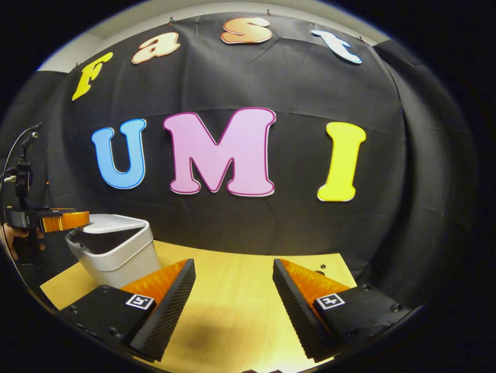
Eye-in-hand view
(1) Please determine how far apart the garbage bin at (x=117, y=253) and point (x=260, y=269) are.
(1) 0.514 meters
(2) 0.730 meters
Solution: 1
(2) Compare the depth of point (x=335, y=243) and the garbage bin at (x=117, y=253); which is closer to the camera?
(1) point (x=335, y=243)
(2) the garbage bin at (x=117, y=253)
Solution: 2
(3) Give me the depth of the worktop at (x=236, y=305).
(1) 0.236 meters
(2) 0.377 meters
Solution: 2
(4) What's the depth to point (x=134, y=155)?
(1) 0.504 meters
(2) 0.232 meters
Solution: 1
(5) Note to self: check how much farther point (x=260, y=269) is from the camera than point (x=149, y=94).
(1) 0.078 meters
(2) 0.141 meters
(3) 0.461 meters
(4) 0.255 meters
Solution: 2
